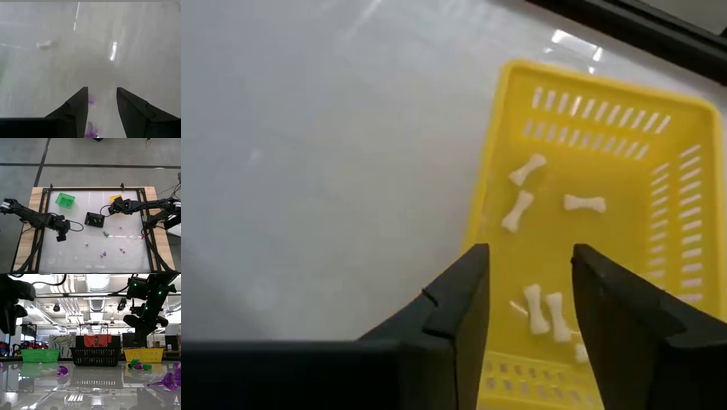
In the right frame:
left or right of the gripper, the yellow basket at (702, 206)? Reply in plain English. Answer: The lateral correction needed for the yellow basket at (702, 206) is to the right.
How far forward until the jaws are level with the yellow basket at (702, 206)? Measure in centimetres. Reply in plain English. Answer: The remaining forward travel before the fingers are even with the yellow basket at (702, 206) is 7.1cm.
